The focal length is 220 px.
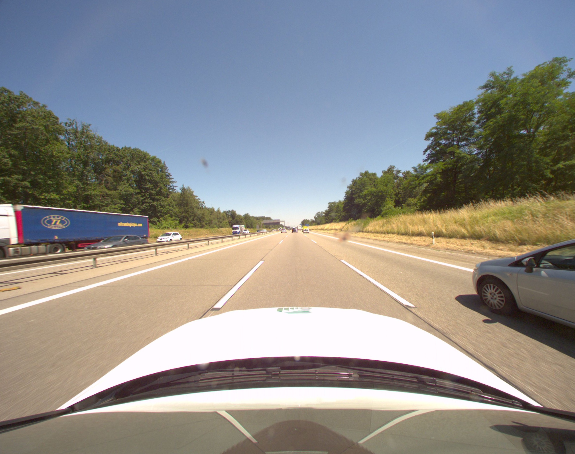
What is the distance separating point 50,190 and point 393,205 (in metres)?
72.6

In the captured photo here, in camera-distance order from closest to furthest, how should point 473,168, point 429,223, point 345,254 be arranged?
point 345,254 < point 429,223 < point 473,168

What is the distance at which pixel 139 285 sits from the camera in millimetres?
5806

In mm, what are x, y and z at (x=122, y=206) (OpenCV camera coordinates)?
(-37414, -4175, 47488)

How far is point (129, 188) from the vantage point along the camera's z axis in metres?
53.6

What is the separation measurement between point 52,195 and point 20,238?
2925 centimetres

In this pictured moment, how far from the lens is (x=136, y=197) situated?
5514 cm

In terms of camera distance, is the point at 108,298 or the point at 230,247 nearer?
the point at 108,298

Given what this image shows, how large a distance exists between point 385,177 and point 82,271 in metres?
69.5

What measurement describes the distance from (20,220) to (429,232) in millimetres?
32132

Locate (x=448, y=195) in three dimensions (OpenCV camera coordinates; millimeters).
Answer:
(26121, -5026, 35841)

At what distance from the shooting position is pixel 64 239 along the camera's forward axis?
18.4 meters

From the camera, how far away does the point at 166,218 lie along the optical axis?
6378 cm

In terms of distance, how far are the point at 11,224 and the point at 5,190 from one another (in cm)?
3078

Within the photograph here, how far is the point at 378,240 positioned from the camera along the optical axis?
24.5 meters

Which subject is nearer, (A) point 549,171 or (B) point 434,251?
(B) point 434,251

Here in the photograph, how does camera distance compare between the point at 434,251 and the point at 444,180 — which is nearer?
the point at 434,251

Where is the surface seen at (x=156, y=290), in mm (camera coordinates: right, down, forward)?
(-3364, 1588, 5338)

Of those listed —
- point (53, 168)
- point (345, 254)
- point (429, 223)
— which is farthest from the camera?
point (53, 168)

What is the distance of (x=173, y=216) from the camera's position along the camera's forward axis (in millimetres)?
70369

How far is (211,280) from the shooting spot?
627cm

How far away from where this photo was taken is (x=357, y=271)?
7401 mm

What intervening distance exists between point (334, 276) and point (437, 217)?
18.5 meters
